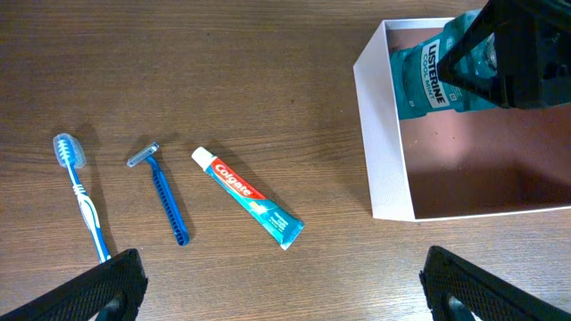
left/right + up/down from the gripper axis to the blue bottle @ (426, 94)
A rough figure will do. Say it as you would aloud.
right: one hundred twenty-eight millimetres, up: eleven millimetres
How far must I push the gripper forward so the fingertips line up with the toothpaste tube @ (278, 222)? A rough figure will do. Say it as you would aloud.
one hundred eighty-three millimetres
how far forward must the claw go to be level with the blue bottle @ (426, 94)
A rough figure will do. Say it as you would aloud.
one hundred ninety millimetres
